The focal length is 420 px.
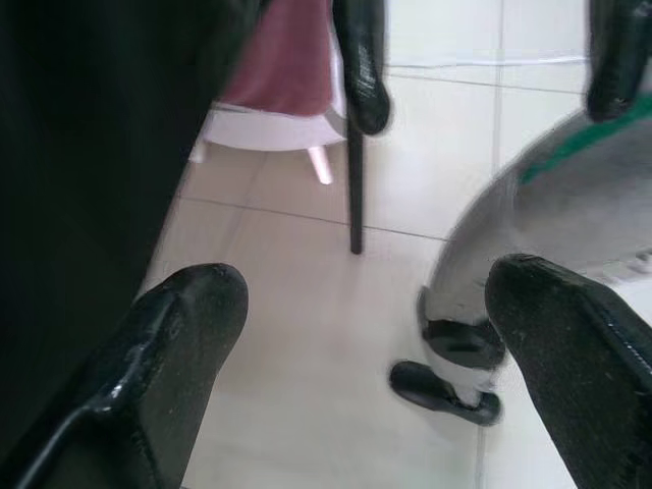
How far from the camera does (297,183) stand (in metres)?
0.936

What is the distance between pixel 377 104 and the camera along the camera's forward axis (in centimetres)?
13.4

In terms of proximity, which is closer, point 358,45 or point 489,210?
point 358,45

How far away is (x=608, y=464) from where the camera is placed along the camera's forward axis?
0.064m

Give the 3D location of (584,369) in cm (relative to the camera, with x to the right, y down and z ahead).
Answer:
(4.3, 2.1, 7.0)

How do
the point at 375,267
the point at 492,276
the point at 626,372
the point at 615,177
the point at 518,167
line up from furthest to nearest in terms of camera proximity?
1. the point at 375,267
2. the point at 518,167
3. the point at 615,177
4. the point at 492,276
5. the point at 626,372

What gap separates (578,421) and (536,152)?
0.707 feet

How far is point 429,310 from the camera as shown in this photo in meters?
0.422

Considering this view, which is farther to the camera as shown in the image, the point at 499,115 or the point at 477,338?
the point at 499,115

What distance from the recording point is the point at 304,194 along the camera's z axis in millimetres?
921

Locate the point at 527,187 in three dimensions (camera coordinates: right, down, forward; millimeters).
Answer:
(119, -35, 247)

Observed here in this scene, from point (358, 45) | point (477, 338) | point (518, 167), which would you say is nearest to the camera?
point (358, 45)

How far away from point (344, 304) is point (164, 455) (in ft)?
2.444

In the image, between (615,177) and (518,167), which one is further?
(518,167)

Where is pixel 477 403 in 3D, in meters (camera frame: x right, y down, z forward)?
(0.244, 0.260, 0.681)

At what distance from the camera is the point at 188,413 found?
74mm

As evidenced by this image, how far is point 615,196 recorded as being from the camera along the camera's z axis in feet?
0.649

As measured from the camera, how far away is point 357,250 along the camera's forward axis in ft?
2.780

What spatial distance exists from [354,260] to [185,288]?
0.768m

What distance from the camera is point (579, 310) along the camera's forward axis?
71mm

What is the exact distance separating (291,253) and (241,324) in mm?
756

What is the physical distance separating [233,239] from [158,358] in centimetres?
84.4

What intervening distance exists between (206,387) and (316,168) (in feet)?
2.789
